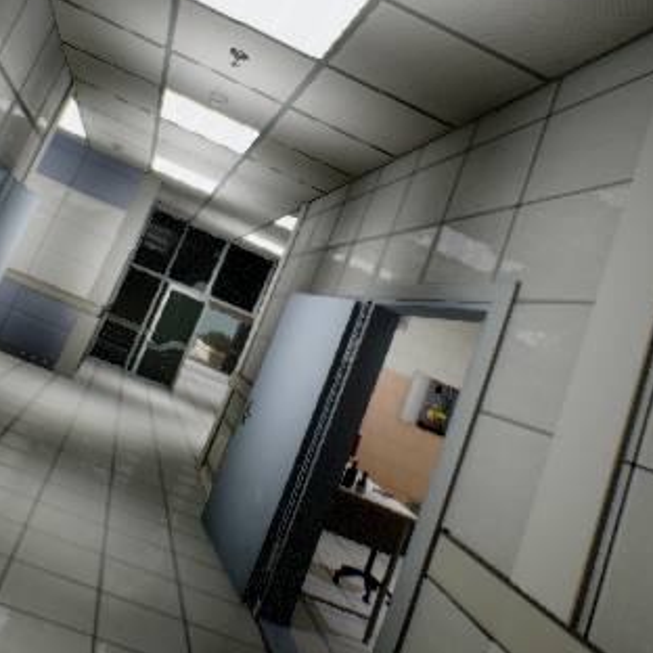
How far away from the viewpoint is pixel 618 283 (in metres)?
2.38

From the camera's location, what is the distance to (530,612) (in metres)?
2.24

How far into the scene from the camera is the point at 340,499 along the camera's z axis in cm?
491

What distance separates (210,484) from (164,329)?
6792 millimetres

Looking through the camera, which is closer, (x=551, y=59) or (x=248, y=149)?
(x=551, y=59)

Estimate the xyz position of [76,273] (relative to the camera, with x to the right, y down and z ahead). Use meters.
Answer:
(-3.81, -0.84, 9.84)

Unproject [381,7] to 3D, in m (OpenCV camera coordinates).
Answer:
(0.28, -1.61, 3.17)

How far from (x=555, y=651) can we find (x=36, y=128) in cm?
595

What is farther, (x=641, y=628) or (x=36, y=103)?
(x=36, y=103)

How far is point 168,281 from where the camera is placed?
13478mm

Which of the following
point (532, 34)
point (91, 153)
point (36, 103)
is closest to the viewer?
point (532, 34)

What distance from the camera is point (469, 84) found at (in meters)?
3.66

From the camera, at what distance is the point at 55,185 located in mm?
9667

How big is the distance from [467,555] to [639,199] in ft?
4.56

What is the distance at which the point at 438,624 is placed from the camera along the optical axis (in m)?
2.74

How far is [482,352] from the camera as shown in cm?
305

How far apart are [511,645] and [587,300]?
114 centimetres

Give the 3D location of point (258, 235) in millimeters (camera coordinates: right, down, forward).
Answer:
(-1246, -1684, 11816)

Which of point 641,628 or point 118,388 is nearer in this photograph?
point 641,628

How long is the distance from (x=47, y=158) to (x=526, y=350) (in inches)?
350

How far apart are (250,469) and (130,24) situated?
3420 millimetres

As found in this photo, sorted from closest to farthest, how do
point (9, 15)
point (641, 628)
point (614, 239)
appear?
point (641, 628), point (614, 239), point (9, 15)

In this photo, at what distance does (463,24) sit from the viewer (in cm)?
308
